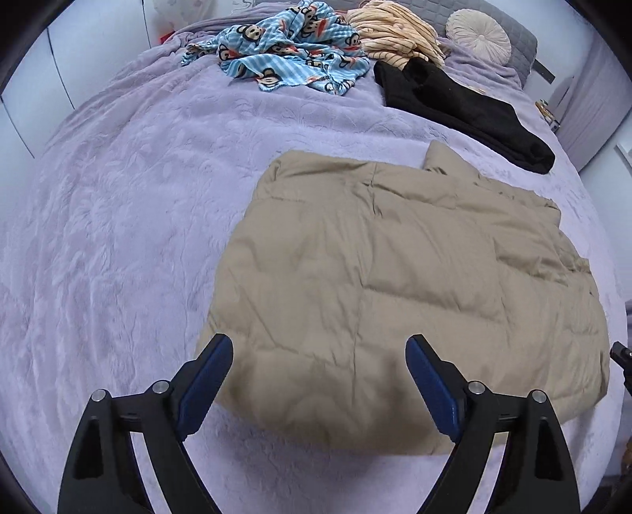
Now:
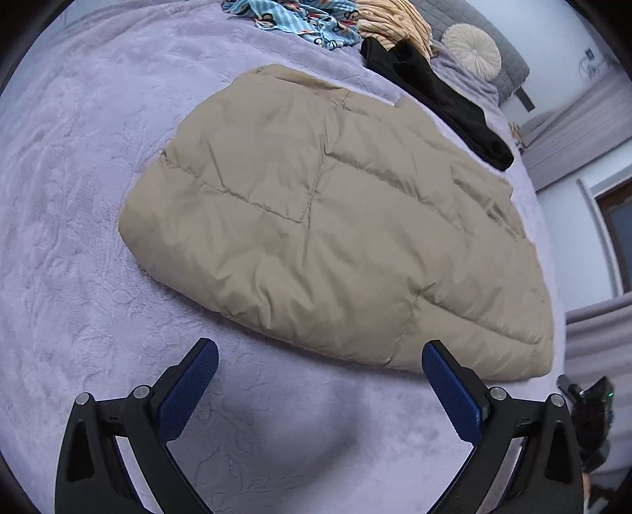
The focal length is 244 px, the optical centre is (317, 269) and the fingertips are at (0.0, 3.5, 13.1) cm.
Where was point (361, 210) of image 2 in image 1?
[401, 344]
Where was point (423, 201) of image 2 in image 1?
[463, 310]
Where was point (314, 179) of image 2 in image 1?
[355, 321]
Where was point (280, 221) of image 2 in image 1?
[329, 369]
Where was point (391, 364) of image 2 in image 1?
[437, 452]
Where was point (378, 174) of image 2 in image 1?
[416, 298]
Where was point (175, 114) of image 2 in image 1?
[207, 236]
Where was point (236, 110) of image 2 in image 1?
[265, 249]
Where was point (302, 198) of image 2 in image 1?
[346, 343]
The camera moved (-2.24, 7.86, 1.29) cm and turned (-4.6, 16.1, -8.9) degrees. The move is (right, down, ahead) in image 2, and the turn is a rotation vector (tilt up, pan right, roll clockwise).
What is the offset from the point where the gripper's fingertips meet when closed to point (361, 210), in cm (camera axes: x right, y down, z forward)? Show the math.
In image 1: (401, 344)
Lens distortion: small
With the camera's turn undone = (401, 344) rotated by (4.6, -16.1, 8.9) degrees = (319, 326)
Shift in y = 326 − 210 = 116 px
Pixels from centre = 326 − 269 = 57 px
Depth = (focal length × move down − pixels from centre × move ahead) ÷ shift = (244 × 7.86 − 57 × 1.29) ÷ 116 = (1917.84 − 73.53) ÷ 116 = 1844.31 ÷ 116 = 15.9 cm
Right of the camera ≈ 2.9 cm
Down from the camera ≈ -4.0 cm
From the fingertips = (right, down, depth) − fingertips = (2.9, -4.0, 15.9) − (0.0, 3.5, 13.1) = (2.9, -7.5, 2.8) cm
Between the fingers? no
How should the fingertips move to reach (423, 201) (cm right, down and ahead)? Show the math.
In image 1: (463, 310)
Lens distortion: too large to triangulate
Depth by eye ≈ 16.6 cm
Right of the camera ≈ 8.0 cm
Down from the camera ≈ -5.1 cm
From the fingertips = (right, down, depth) − fingertips = (8.0, -5.1, 16.6) − (0.0, 3.5, 13.1) = (8.0, -8.6, 3.5) cm
Between the fingers? no
